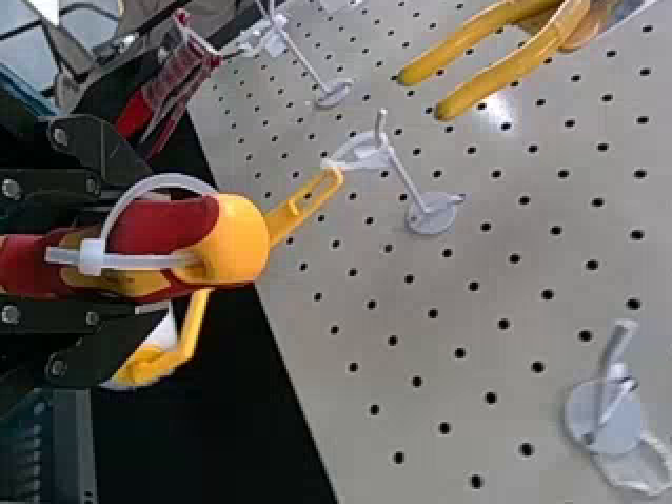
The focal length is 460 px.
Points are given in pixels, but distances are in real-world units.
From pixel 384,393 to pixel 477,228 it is 11.6 centimeters.
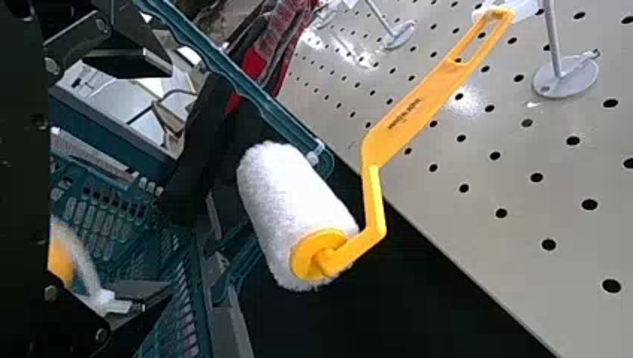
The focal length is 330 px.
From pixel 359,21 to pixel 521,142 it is 28.4 centimeters.
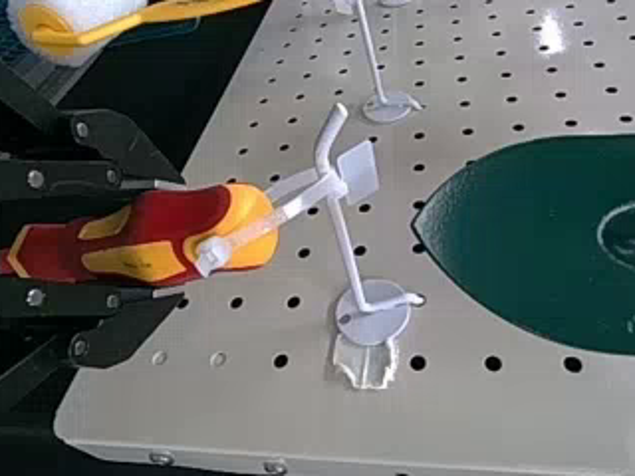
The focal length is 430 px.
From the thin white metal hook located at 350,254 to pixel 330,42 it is 26.8 centimeters.
